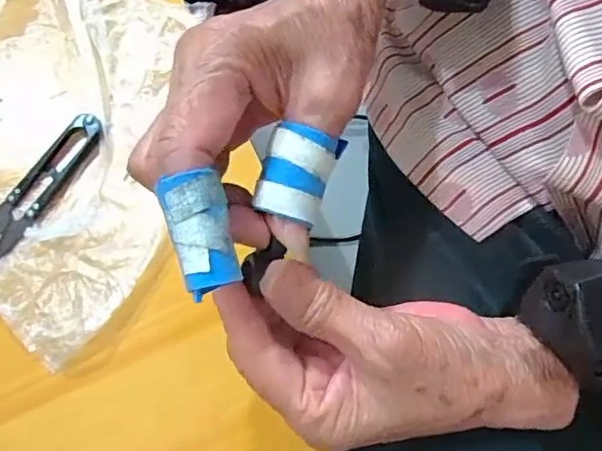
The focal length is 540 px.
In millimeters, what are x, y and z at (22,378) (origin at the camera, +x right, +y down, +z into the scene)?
(-153, 84, 304)

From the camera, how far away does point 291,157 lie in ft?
0.66

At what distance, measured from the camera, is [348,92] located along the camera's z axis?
0.20 m

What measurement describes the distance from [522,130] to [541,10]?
0.06 metres

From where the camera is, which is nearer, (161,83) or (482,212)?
(482,212)

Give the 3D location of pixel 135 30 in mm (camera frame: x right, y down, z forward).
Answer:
(-102, -121, 341)

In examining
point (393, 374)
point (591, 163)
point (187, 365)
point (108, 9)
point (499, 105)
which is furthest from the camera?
point (108, 9)

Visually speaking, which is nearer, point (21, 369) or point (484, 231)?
point (484, 231)

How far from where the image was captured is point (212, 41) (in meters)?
0.18

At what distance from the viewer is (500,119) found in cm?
27.3

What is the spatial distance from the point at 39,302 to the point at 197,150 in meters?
0.19

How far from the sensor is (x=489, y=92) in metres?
0.27

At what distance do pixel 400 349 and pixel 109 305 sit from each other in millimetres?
176

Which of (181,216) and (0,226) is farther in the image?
(0,226)

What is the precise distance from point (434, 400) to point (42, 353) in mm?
218

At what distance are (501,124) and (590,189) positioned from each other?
5.7 cm

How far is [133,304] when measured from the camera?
12.20 inches

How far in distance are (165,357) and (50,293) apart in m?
0.07

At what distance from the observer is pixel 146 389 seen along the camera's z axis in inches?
11.91

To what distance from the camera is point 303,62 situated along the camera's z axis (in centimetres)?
19.5

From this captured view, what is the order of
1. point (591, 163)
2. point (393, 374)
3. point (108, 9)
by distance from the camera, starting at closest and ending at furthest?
1. point (393, 374)
2. point (591, 163)
3. point (108, 9)

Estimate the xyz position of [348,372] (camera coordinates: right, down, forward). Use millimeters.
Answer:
(19, 58, 212)

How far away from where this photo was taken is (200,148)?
0.17 metres
